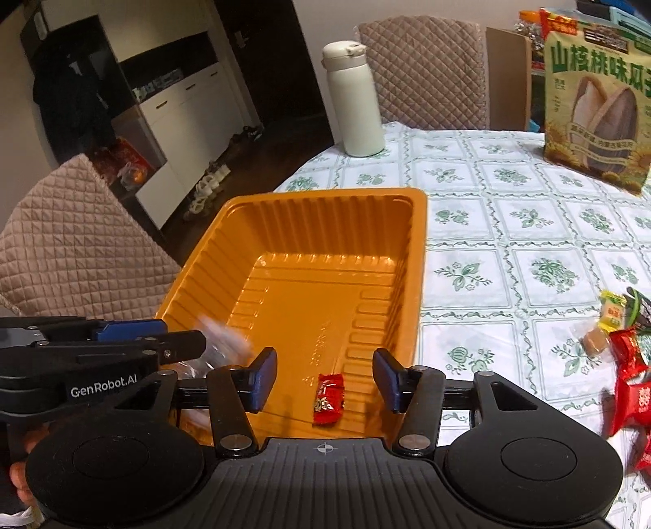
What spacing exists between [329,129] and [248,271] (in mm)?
2406

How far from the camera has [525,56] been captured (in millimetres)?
540

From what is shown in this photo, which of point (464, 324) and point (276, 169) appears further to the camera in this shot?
point (276, 169)

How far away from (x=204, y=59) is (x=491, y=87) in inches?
95.18

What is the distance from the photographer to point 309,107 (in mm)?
2564

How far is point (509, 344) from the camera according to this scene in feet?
0.687

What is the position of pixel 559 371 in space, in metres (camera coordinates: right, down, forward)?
(0.185, 0.071, 0.180)

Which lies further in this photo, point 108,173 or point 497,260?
point 108,173

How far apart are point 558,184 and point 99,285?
0.955 m

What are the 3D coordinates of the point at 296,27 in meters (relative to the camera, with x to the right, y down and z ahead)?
(-0.248, -2.201, 1.941)

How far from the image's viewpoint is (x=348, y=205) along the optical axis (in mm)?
278

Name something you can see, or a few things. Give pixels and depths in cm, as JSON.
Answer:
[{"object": "red candy", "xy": [328, 393], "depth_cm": 20.6}, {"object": "orange tray", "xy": [415, 261], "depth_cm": 20.6}, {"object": "worktop", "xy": [509, 228], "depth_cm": 28.6}]

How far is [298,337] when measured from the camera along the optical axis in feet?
0.871

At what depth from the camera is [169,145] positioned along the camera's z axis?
5.881 ft

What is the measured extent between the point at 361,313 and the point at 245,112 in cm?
302.6

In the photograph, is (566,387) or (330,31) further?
(330,31)

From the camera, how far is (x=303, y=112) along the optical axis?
263.4 centimetres

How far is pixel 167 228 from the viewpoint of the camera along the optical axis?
194.9 centimetres
